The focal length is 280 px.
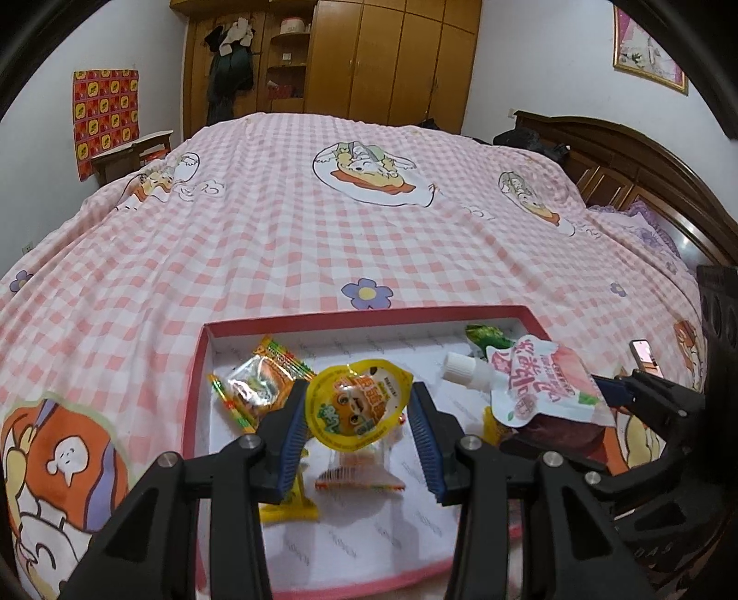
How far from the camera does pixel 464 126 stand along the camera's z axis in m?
2.278

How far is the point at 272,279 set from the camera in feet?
0.885

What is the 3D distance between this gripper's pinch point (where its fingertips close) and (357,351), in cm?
8.3

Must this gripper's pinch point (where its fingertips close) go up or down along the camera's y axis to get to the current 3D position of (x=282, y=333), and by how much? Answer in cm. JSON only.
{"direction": "up", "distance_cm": 2.2}

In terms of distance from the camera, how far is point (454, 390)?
19.9cm

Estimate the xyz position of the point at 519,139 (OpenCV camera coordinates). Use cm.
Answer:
(84.1, -91.0, 107.0)

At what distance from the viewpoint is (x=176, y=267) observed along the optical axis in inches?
9.51

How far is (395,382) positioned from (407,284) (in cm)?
19.8

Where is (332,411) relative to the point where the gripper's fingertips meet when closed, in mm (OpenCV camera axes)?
(-9, 2, -27)

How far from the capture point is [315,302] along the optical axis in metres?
0.253

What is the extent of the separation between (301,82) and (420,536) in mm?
3159

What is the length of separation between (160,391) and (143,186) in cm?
59.2

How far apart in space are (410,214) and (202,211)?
34.1 centimetres

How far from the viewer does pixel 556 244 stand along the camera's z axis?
511mm

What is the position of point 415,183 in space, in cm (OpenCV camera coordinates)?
(13.4, -30.2, 58.8)

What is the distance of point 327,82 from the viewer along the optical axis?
192.0 cm

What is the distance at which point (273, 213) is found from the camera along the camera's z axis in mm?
378

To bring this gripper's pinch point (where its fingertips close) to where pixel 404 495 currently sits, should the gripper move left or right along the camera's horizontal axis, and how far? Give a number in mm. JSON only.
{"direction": "right", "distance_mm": 29}

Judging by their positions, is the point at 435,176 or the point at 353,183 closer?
the point at 353,183

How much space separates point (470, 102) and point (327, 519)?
3.208 m

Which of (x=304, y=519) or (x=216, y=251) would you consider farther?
(x=216, y=251)

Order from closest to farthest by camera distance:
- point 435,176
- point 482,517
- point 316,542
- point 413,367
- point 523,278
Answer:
point 482,517, point 316,542, point 413,367, point 523,278, point 435,176

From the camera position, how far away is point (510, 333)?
24.7 cm

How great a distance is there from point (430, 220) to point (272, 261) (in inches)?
11.22

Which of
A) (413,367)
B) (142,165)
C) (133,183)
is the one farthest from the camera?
(142,165)

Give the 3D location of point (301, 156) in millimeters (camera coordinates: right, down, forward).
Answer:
(-129, -371, 577)
